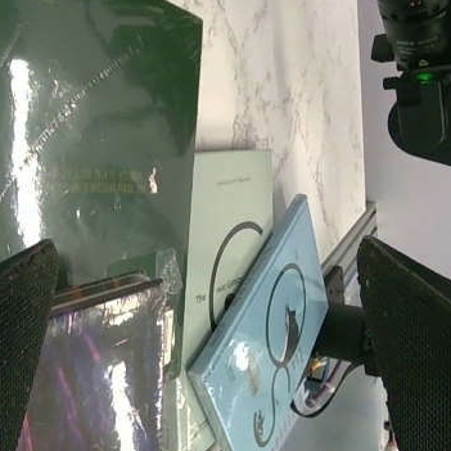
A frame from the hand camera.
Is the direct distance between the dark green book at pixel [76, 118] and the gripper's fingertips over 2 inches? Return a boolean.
true
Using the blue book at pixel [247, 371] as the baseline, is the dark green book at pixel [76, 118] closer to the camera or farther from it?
closer
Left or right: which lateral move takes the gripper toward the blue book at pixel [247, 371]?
right
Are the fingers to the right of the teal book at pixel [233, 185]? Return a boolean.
false
